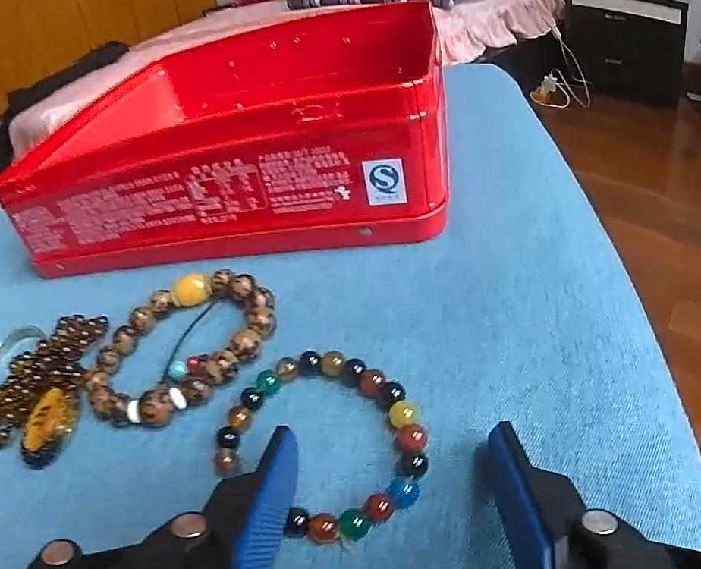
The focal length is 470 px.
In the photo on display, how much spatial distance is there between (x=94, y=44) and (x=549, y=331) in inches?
140.72

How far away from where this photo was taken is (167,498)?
0.125 meters

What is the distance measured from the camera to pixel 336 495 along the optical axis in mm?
118

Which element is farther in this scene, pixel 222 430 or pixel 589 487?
pixel 222 430

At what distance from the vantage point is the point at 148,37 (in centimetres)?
293.5

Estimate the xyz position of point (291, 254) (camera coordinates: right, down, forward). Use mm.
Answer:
(-26, -13, 205)

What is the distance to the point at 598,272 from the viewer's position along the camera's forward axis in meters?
0.161

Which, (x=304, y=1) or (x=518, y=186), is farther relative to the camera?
(x=304, y=1)

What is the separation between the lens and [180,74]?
0.374m

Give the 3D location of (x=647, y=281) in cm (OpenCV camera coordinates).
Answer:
(61.5, -1.6, 83.1)

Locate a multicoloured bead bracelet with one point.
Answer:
[404,413]

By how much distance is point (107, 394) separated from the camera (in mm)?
151

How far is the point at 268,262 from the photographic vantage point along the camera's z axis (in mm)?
204

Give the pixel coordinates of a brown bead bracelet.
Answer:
[241, 341]

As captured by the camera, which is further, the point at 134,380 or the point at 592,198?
the point at 592,198

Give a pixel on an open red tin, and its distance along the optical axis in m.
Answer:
[241,193], 0.188 m

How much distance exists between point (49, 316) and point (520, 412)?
23.0 centimetres

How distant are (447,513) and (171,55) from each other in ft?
1.351

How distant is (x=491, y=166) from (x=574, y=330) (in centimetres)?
12.3

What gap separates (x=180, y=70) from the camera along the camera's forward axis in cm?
37.1
